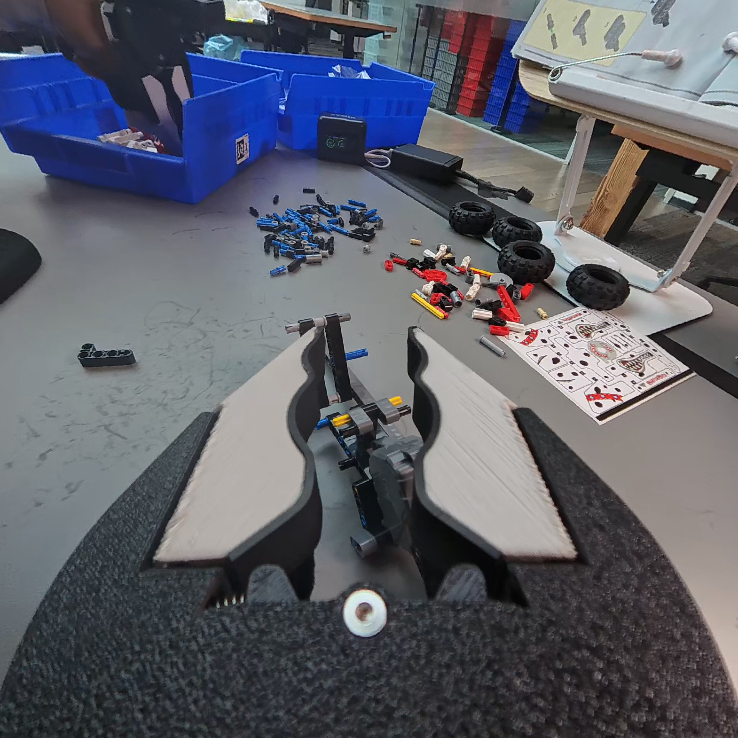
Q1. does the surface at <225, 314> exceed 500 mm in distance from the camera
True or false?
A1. False.

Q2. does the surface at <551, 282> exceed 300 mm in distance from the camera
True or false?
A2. True.

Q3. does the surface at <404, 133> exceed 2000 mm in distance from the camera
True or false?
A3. False.

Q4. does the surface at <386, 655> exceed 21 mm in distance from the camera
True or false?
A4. True.

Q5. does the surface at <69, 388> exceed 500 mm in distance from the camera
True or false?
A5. False.

